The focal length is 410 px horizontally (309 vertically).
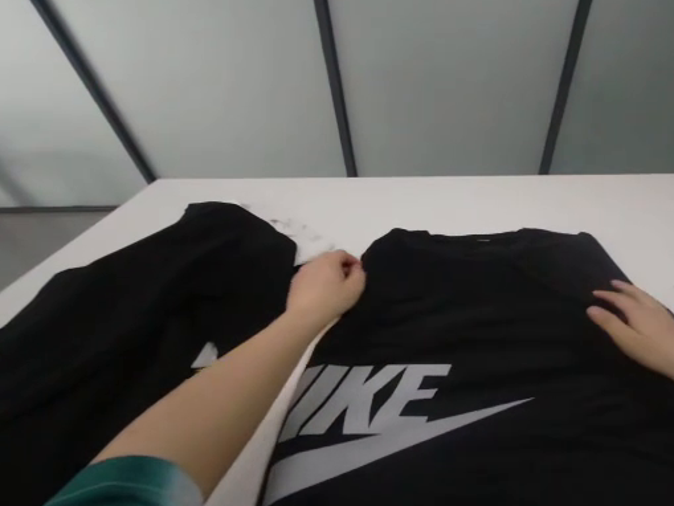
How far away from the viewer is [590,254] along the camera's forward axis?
1.865 feet

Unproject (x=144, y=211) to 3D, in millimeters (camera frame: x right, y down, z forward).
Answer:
(-349, -103, 906)

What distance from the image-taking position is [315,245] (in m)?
0.717

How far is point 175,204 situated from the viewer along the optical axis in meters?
0.907

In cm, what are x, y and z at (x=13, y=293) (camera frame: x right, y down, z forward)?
(-45.0, 7.9, 72.9)

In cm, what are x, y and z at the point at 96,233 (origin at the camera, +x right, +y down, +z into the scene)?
(-41.2, -4.3, 86.9)

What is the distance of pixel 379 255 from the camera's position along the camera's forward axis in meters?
0.641

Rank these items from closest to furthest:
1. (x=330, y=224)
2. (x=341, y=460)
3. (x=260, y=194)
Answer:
(x=341, y=460)
(x=330, y=224)
(x=260, y=194)

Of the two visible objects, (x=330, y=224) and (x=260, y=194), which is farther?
(x=260, y=194)

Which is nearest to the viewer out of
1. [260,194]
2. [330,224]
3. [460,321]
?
[460,321]

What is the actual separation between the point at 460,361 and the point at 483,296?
0.128 m

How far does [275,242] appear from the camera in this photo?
68.1cm

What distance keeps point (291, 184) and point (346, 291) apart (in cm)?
56.4

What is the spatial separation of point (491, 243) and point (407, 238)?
141 mm

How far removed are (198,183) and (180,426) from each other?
33.42 inches

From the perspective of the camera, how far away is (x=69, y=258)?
30.99 inches

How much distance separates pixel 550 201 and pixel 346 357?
59.2cm

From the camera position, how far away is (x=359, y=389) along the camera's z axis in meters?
0.431

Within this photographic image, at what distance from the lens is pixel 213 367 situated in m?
0.360

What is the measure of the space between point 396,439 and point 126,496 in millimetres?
202

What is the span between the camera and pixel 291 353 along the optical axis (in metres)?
0.389

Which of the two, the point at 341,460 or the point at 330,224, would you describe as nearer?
the point at 341,460
